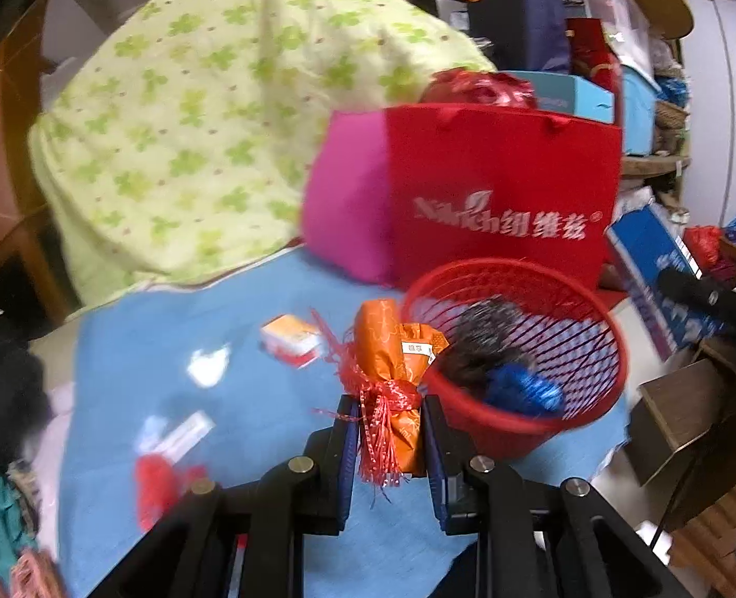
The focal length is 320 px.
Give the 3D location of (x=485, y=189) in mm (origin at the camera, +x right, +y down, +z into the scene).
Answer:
(151, -146, 381)

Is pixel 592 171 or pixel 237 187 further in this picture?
pixel 237 187

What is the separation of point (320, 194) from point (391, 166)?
269 mm

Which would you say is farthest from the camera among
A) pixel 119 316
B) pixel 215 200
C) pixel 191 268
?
pixel 215 200

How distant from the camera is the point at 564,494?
5.6cm

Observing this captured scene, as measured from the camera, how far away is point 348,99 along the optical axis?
716 millimetres

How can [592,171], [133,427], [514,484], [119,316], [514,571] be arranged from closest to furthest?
[514,571]
[514,484]
[592,171]
[133,427]
[119,316]

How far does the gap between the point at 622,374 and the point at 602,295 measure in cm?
118.2

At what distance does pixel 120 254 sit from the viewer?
2.653 ft

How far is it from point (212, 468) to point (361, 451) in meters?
0.341

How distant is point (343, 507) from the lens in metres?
0.067

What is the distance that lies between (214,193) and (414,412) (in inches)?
40.89

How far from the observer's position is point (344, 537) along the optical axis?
249 millimetres

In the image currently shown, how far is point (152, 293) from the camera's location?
2.221 ft

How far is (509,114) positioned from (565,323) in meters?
0.266

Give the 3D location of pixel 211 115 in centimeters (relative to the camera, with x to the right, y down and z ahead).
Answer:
(-52.2, -61.6, 84.1)

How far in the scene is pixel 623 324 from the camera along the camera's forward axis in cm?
99.2

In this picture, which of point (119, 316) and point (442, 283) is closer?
point (442, 283)

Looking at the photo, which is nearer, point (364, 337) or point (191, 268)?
point (364, 337)

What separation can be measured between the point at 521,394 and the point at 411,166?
0.333 meters

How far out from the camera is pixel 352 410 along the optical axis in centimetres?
10.6

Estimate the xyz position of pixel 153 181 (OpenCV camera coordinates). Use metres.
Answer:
(-0.699, -0.393, 0.818)

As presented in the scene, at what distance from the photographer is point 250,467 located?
1.078 ft
